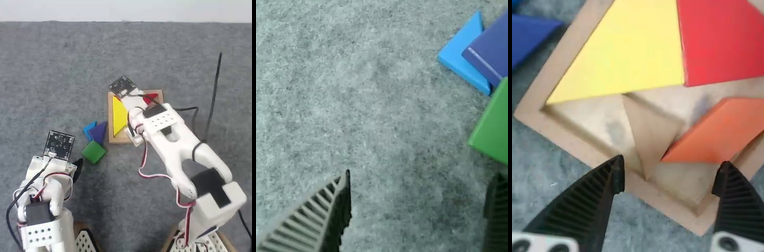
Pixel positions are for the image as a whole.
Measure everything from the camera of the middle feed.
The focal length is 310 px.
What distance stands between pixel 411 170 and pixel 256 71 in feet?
0.389

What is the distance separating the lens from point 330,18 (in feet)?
0.629

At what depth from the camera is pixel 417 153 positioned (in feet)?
0.476

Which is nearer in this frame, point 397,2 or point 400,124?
point 400,124

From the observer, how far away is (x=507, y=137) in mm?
124

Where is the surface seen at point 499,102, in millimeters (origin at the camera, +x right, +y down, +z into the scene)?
(47, -10, 126)

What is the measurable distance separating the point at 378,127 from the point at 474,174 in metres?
0.051

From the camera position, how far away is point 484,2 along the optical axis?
16.2 cm

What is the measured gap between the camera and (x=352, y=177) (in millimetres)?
151

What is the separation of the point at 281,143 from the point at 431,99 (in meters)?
0.085

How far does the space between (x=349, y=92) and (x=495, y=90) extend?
74 mm

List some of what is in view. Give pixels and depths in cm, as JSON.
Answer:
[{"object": "dark blue triangle", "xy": [504, 46], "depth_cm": 13.9}]

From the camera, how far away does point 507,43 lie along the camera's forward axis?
0.457 ft

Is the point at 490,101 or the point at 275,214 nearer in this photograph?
the point at 490,101

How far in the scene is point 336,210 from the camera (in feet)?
0.331

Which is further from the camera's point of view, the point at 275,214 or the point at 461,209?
the point at 275,214

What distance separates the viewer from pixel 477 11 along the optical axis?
0.503 feet

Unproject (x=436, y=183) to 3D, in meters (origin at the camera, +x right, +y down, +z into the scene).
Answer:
(0.024, 0.025, 0.137)
